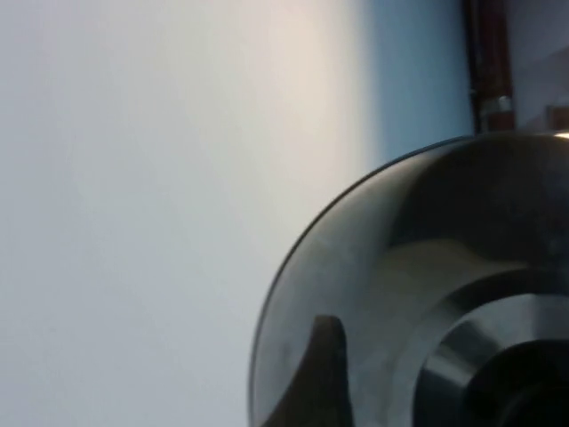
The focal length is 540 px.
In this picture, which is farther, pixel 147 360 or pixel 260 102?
pixel 260 102

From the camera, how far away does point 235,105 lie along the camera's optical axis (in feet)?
2.72

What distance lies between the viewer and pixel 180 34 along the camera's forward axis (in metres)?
0.74

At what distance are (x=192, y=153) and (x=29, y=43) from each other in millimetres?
250

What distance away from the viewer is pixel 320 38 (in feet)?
3.67

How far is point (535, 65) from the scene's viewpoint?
2.44m

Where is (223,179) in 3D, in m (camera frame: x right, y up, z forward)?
(-0.084, 0.061, 0.788)

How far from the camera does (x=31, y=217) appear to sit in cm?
52.2

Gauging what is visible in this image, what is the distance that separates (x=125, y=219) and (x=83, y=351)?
155 millimetres

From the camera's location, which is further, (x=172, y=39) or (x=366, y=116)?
(x=366, y=116)

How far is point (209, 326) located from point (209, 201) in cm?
17.3

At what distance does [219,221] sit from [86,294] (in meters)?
0.24

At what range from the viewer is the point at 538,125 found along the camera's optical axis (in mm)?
2459

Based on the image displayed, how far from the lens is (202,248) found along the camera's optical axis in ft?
2.41

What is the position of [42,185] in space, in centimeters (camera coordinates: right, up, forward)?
(-23.6, 3.5, 53.6)

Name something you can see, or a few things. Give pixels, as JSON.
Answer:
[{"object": "lid", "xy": [373, 268]}, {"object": "knob", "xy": [533, 391]}]

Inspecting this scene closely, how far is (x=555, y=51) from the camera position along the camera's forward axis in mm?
2398
